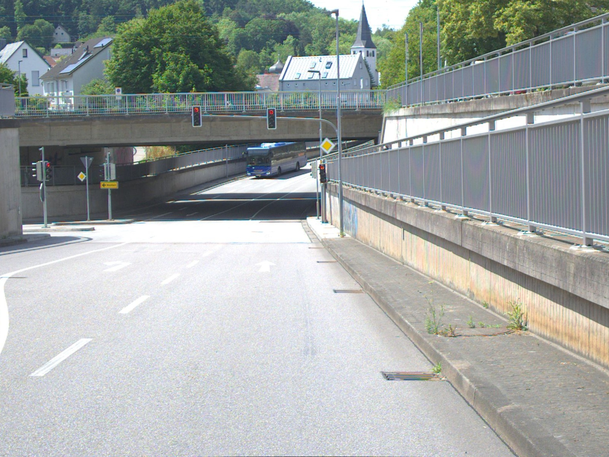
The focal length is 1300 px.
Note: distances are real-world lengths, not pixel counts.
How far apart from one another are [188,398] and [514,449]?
115 inches

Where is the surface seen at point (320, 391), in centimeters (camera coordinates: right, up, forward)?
(13, -129, 1041)

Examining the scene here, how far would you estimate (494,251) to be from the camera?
50.7 feet

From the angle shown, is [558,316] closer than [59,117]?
Yes

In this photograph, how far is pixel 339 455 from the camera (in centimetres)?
783

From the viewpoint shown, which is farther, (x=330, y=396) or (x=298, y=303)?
(x=298, y=303)

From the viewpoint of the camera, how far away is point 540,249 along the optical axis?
1260cm

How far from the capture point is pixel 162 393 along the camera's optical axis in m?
10.3

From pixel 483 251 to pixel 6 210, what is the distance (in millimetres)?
32281

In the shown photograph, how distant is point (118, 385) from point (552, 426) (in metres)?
4.02

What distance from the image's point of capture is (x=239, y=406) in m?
9.62

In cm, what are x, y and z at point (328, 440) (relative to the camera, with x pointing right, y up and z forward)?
(15, -133, 828)

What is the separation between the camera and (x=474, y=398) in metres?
9.90

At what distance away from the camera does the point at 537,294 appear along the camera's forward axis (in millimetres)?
13257

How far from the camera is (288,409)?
9.58 m

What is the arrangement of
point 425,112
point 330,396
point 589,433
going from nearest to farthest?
point 589,433
point 330,396
point 425,112

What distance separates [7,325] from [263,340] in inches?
136

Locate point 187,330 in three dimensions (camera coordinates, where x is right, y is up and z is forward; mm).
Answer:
(-1343, -1165, 15023)

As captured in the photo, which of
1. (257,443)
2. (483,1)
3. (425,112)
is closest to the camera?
(257,443)

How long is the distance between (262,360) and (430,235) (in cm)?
1155

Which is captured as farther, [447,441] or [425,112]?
[425,112]

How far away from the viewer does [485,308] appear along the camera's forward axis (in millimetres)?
15953

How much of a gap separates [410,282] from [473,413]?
11.7 metres
